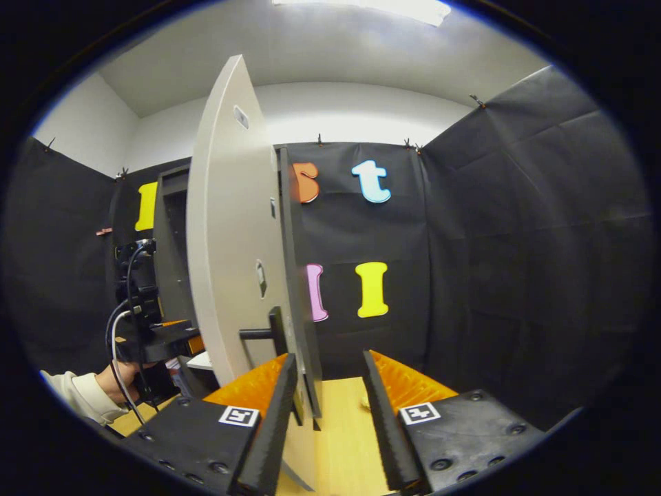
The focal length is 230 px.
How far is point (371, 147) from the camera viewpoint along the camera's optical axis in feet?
3.123

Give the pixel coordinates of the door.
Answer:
(222, 242)

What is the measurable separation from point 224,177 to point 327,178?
2.639 feet

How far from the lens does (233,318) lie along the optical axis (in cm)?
13.8

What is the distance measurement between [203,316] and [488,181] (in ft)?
2.694

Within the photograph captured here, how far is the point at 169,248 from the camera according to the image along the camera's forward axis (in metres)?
0.415

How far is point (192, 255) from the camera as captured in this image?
11.4 cm

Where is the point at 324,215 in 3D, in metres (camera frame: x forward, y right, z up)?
(0.892, -0.024, 0.152)

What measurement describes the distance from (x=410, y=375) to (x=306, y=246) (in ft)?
2.632

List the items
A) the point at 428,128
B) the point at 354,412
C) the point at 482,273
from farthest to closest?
1. the point at 428,128
2. the point at 482,273
3. the point at 354,412

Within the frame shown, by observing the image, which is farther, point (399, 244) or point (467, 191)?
point (399, 244)

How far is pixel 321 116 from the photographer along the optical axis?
101.8cm

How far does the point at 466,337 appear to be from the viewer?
0.662 meters

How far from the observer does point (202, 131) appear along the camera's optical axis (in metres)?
0.118

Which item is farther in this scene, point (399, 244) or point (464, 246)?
point (399, 244)

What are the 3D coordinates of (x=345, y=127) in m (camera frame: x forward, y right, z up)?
(1.008, 0.084, 0.722)

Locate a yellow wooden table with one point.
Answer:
(339,428)

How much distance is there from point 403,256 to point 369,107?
3.323 ft

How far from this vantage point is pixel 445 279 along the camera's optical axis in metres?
0.813
